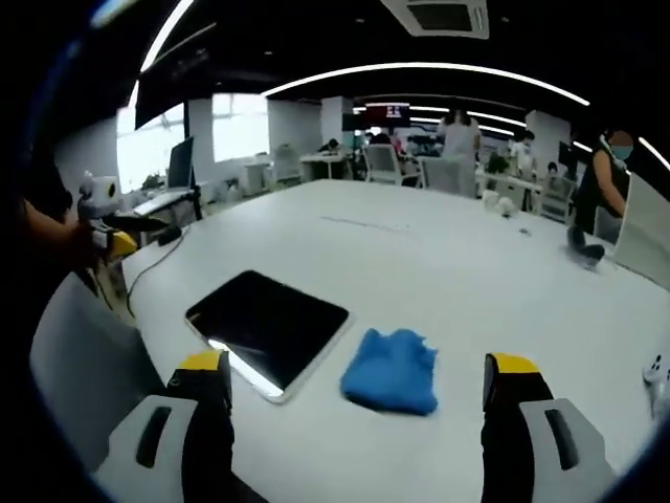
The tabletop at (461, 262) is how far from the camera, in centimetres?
41.5
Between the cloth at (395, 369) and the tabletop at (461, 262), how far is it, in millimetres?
300
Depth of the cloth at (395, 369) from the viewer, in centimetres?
20.3
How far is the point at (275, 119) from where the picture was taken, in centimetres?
525.0
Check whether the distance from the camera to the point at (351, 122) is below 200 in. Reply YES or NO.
YES
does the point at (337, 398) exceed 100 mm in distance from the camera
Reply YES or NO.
YES
